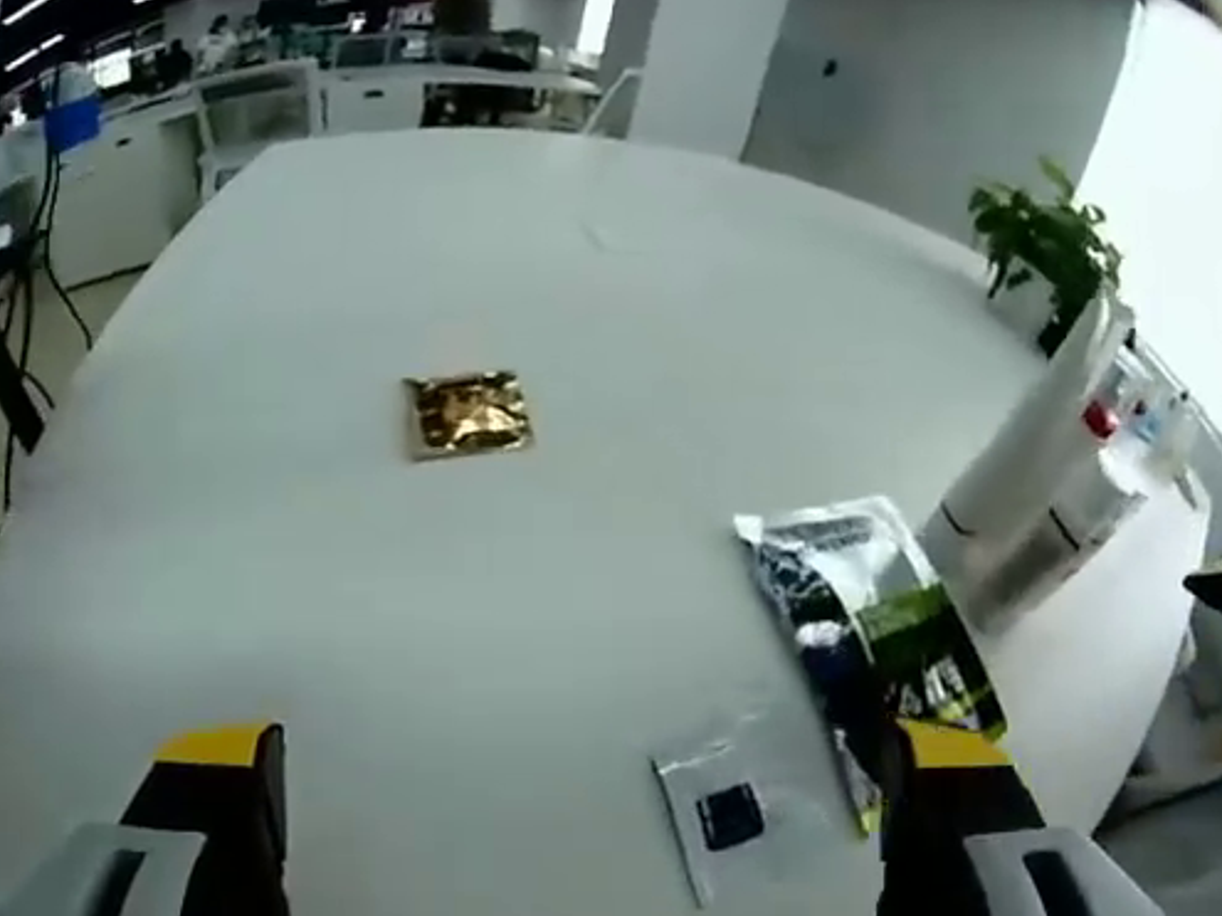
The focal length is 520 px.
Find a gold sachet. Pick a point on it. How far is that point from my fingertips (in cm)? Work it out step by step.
Where the fingertips would meet: at (573, 695), depth ≈ 12.4 cm
Gold sachet: at (467, 413), depth ≈ 26.9 cm
Forward = object depth - fingertip depth = 26.9 - 12.4 = 14.5 cm
Right of the fingertips ≈ -5.8 cm
Down from the fingertips ≈ -9.3 cm
Straight-line distance = sqrt(forward^2 + right^2 + down^2) = sqrt(14.5^2 + (-5.8)^2 + (-9.3)^2) = 18.2 cm
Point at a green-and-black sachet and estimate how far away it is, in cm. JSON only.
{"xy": [870, 625], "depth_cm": 21.7}
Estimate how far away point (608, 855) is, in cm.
14.4
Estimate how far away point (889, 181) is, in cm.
212.9
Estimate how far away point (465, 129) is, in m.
0.769
